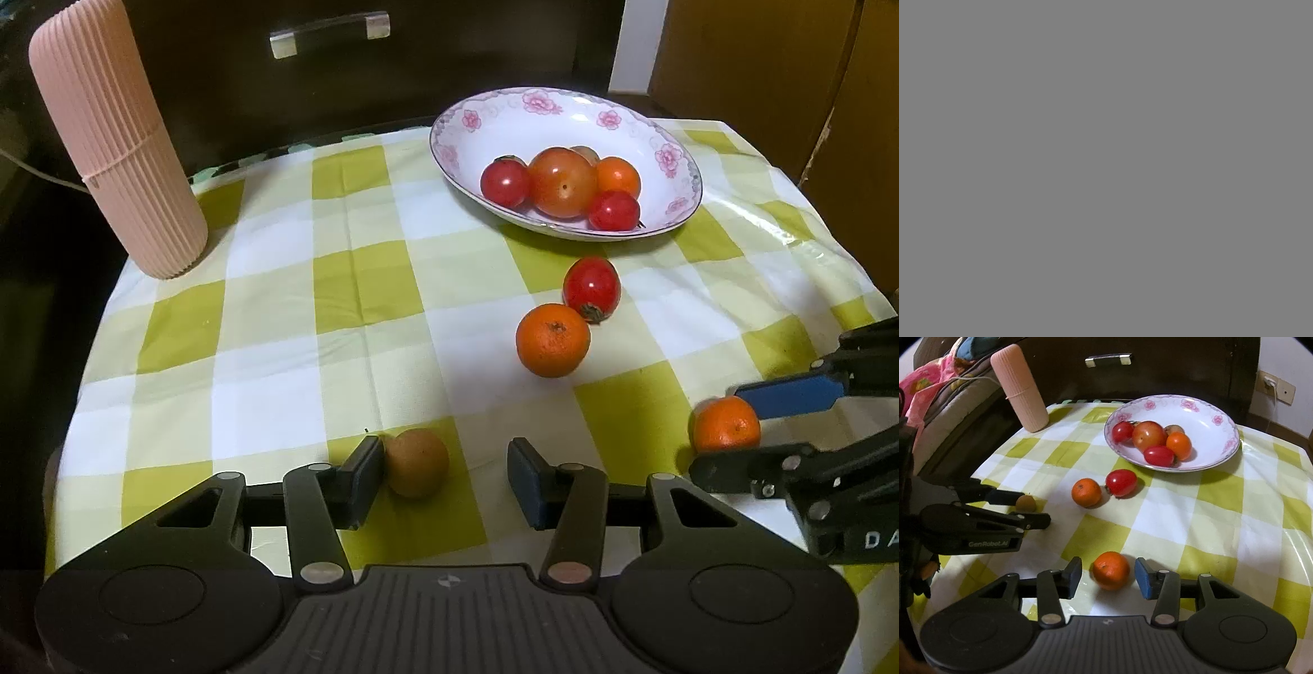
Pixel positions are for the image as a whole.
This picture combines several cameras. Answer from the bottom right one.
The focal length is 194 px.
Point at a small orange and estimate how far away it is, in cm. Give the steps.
Position in the image: (1111, 570)
Opposite edges: (1098, 585), (1125, 557)
Size in the image = √((1125 − 1098)² + (585 − 557)²) = 39 px
True size ≈ 3.1 cm
Distance from the camera = focal length × true size ÷ size in the image = 194 × 3.1 ÷ 39 = 15.4 cm
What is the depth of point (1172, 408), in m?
0.273
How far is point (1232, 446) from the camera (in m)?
0.186
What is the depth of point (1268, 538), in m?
0.152
